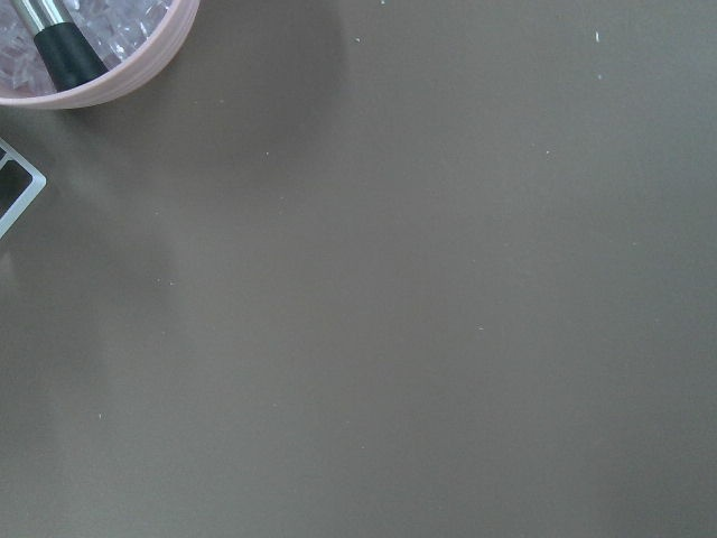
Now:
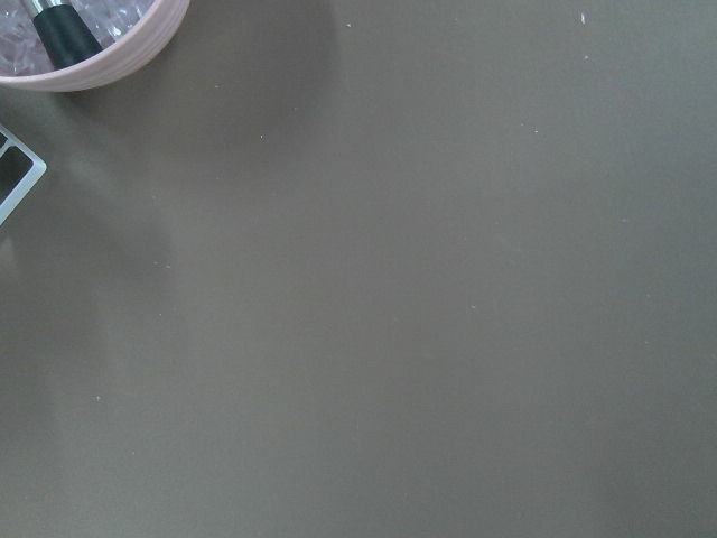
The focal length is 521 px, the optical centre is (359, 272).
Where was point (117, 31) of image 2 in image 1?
[120, 49]
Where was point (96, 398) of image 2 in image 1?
[98, 416]
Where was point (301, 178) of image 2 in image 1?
[307, 197]
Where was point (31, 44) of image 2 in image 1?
[31, 58]
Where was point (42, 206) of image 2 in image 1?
[42, 221]
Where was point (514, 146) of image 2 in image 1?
[524, 167]
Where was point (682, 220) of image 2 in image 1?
[692, 244]
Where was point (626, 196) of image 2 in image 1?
[636, 220]
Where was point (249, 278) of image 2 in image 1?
[253, 297]
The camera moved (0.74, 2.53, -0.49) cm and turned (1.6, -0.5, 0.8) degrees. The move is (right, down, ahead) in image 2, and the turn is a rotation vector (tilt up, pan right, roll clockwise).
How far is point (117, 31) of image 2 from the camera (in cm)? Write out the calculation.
Match in image 1: (120, 49)
Lens distortion: small
Corrected for the turn = (120, 49) rotated by (-1.6, 0.5, -0.8) degrees = (125, 70)
Disparity in y = 70 - 31 = 39 px
Pixels from centre = 70 - 272 = -202 px
Depth = (focal length * move down - pixels from centre * move ahead) / disparity = (521 * 2.53 - (-202) * (-0.49)) / 39 = (1318.13 - 98.98) / 39 = 1219.15 / 39 = 31.3 cm
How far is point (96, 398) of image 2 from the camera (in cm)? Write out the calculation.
Match in image 1: (98, 416)
Lens distortion: small
Corrected for the turn = (98, 416) rotated by (-1.6, 0.5, -0.8) degrees = (104, 435)
Disparity in y = 435 - 398 = 37 px
Pixels from centre = 435 - 272 = 163 px
Depth = (focal length * move down - pixels from centre * move ahead) / disparity = (521 * 2.53 - 163 * (-0.49)) / 37 = (1318.13 - (-79.87)) / 37 = 1398 / 37 = 37.8 cm
